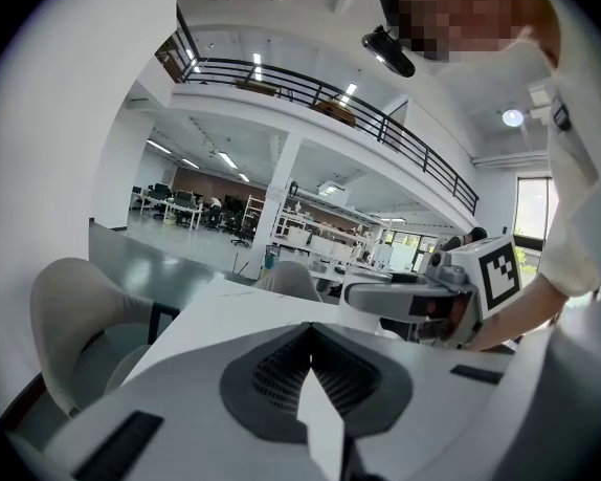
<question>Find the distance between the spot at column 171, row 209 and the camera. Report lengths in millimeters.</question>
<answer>about 4918 millimeters</answer>
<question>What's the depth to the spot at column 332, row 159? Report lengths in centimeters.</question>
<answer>about 313.0 centimeters</answer>
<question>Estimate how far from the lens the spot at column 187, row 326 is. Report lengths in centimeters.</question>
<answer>about 33.2 centimeters</answer>
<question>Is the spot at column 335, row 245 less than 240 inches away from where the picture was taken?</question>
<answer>yes</answer>
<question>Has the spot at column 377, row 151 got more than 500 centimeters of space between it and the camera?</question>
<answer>no</answer>
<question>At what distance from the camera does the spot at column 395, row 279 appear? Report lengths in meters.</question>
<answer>about 0.187 meters</answer>
